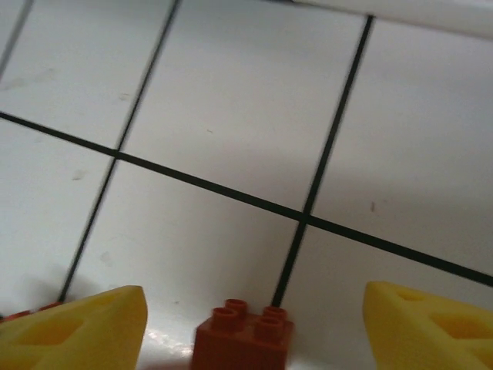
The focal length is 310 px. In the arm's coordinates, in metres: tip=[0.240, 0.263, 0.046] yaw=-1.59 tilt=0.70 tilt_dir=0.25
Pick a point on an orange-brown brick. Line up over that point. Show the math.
Orange-brown brick: pixel (244, 339)
Going straight down, the gripper lands at: (272, 286)
Error right in the picture ~ -0.006 m
Error up in the picture ~ -0.013 m
Picture right, in the arm's axes = (cos(yaw), sin(yaw)) = (cos(-1.59), sin(-1.59)) = (-0.019, -1.000)
Picture up, in the arm's axes = (-sin(yaw), cos(yaw)) = (1.000, -0.019)
Move = error right * picture right + error up * picture up = -0.006 * (-0.019, -1.000) + (-0.013) * (1.000, -0.019) = (-0.013, 0.006) m
Target = tip + move = (0.240, 0.263) + (-0.013, 0.006) = (0.227, 0.269) m
Length of the move = sqrt((-0.013)**2 + 0.006**2) = 0.014 m
Lined up to begin with (within 0.02 m)? 0.014 < 0.02, so yes
